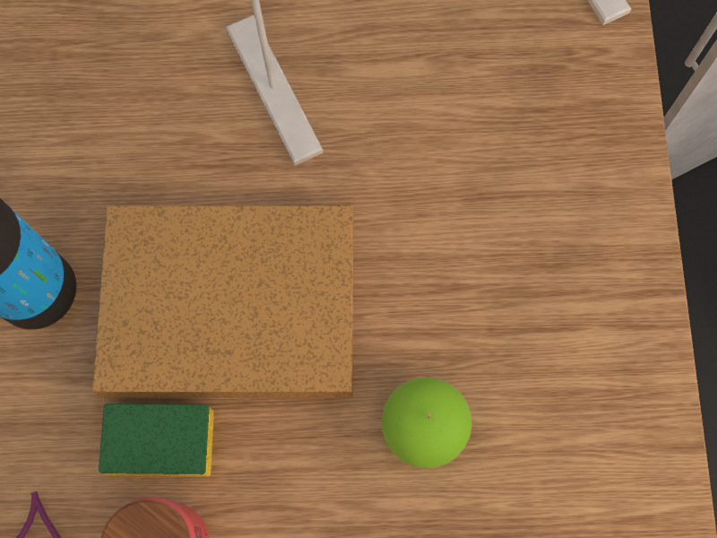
Q: Depth estimate for the spot at pixel (83, 209), please. In centimetres, please.
A: 92 cm.
Q: Measure how far the box located at (226, 302) and the sponge located at (156, 439) are from each other. In centimetres, please.
A: 13 cm.
Q: depth of the sponge located at (156, 439)
In centimetres, please.
A: 83 cm.
Q: Is the spot at pixel (715, 318) nearer to the point the photo was taken from than the spot at pixel (593, 1)? Write 1 for yes and 0 for no.
A: 0
Q: depth from camera for the box located at (226, 302)
In centimetres, please.
A: 86 cm.
Q: distance from camera to the spot at pixel (366, 458), in centimetres?
A: 86 cm.
